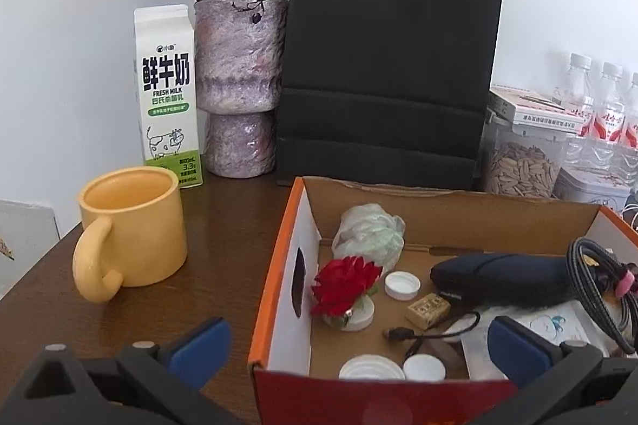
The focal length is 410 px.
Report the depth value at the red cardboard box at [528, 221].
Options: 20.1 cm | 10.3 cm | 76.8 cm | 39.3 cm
39.3 cm
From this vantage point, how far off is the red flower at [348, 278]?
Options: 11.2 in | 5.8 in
11.2 in
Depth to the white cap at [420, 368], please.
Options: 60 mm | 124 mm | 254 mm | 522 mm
254 mm
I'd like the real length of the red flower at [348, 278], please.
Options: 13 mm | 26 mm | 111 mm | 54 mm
54 mm
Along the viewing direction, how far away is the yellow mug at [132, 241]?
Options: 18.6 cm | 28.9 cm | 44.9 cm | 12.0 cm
28.9 cm
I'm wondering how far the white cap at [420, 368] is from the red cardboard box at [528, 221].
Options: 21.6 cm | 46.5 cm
21.6 cm
